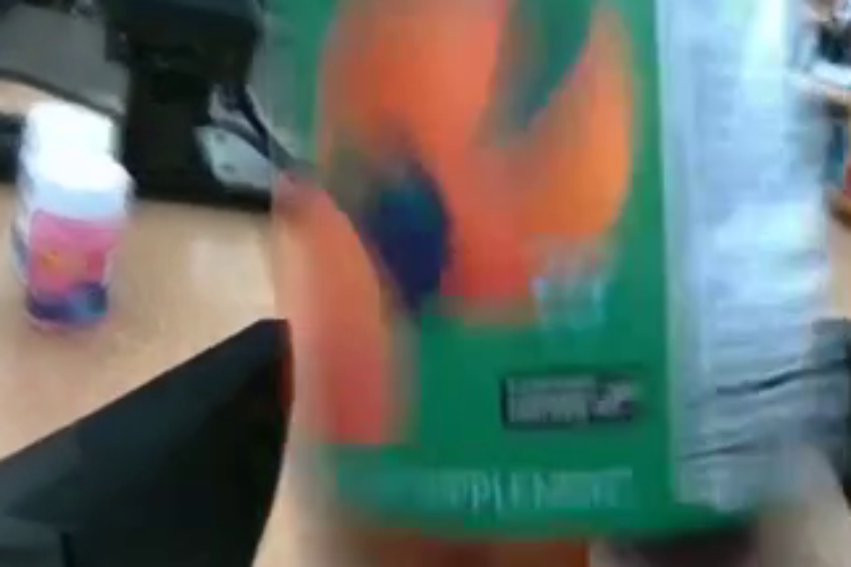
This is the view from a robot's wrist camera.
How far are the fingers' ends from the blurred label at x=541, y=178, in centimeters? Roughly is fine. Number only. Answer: 4
